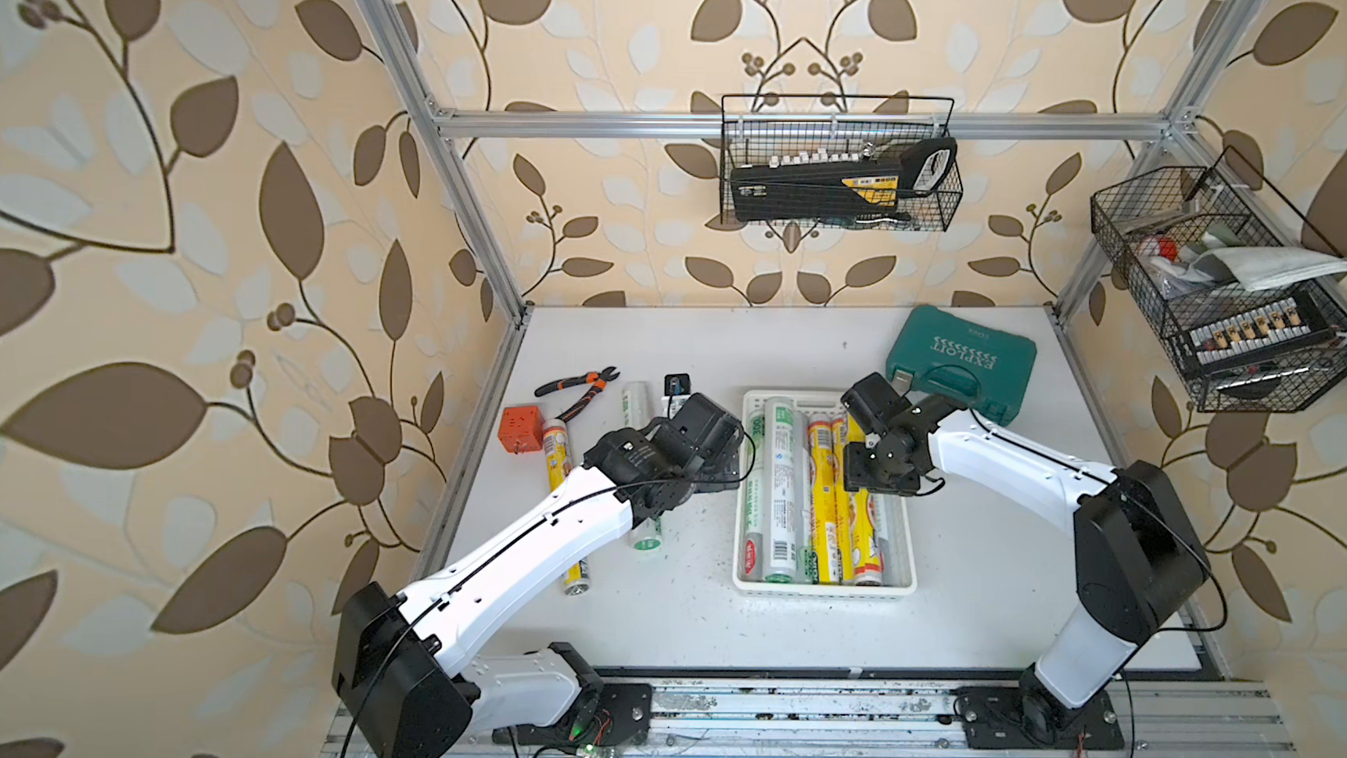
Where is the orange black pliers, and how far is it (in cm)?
(598, 379), 109.5 cm
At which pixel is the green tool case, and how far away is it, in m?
(936, 352), 1.091 m
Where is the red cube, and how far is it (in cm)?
(521, 429), 98.2 cm
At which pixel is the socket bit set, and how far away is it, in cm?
(1282, 324), 66.9 cm
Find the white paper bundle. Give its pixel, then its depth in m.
(1257, 268), 0.644 m
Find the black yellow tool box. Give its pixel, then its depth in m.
(874, 179), 0.823 m
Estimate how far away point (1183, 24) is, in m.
0.830
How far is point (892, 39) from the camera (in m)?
0.852
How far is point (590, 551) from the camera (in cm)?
50.4
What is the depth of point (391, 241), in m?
0.869
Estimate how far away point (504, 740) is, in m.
0.733
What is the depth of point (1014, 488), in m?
0.556
